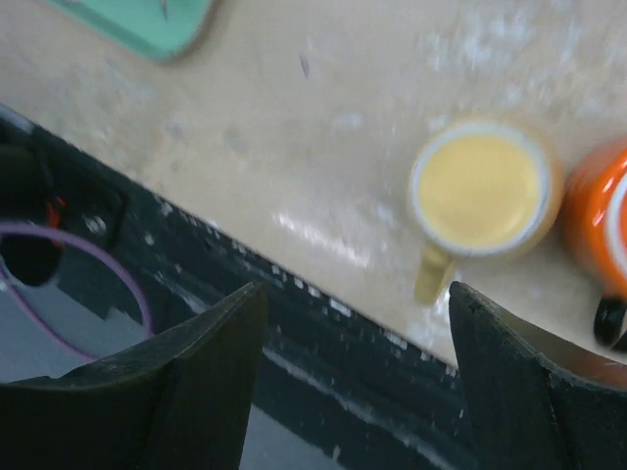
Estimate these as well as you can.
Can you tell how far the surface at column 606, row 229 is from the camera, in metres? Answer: 0.163
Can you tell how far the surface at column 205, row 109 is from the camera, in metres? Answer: 0.345
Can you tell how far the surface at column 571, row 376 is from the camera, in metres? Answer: 0.064
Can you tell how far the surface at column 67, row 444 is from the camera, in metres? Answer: 0.055
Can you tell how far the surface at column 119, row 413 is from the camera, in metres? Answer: 0.065
